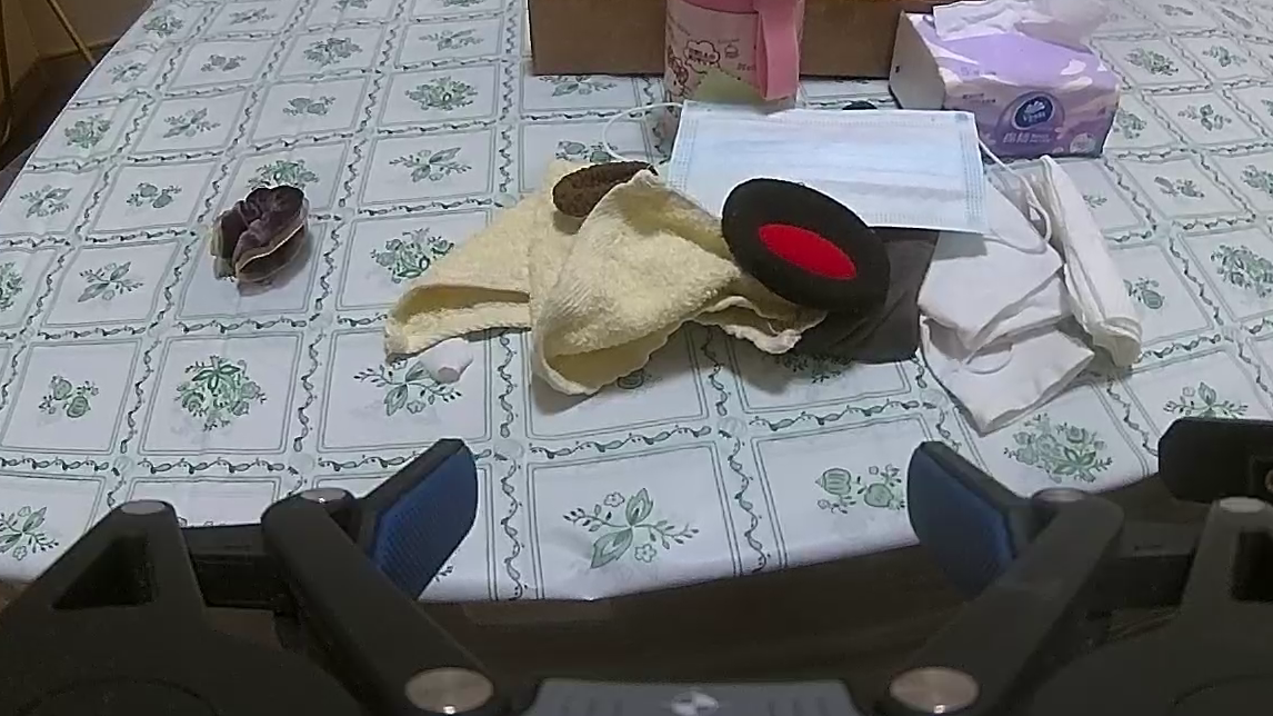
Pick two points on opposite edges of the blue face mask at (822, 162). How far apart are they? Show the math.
Actual size ≈ 17.5 cm
Opposite edges: (672, 153), (981, 173)
Apparent size = √((981 − 672)² + (173 − 153)²) = 310 px
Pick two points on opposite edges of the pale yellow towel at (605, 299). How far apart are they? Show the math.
Actual size ≈ 9.5 cm
Opposite edges: (597, 388), (617, 187)
Apparent size = √((617 − 597)² + (388 − 187)²) = 202 px
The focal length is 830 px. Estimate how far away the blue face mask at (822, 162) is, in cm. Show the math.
Distance = focal length × actual size / apparent size = 830 × 17.5 / 310 = 46.9 cm
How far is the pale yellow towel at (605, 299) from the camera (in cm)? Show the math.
Distance = focal length × actual size / apparent size = 830 × 9.5 / 202 = 39.0 cm
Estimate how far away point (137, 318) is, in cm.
39.2
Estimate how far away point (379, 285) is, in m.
0.427
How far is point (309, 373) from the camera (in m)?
0.381
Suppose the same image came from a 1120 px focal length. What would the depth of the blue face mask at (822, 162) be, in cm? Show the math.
Distance = focal length × actual size / apparent size = 1120 × 17.5 / 310 = 63.2 cm
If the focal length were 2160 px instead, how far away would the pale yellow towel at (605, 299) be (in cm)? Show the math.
Distance = focal length × actual size / apparent size = 2160 × 9.5 / 202 = 101.6 cm
